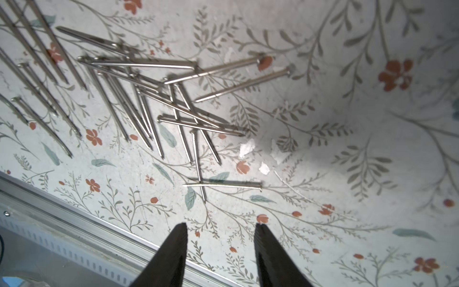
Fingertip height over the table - 0.059 m
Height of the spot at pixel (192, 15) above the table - 0.000 m
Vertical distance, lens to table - 0.126 m
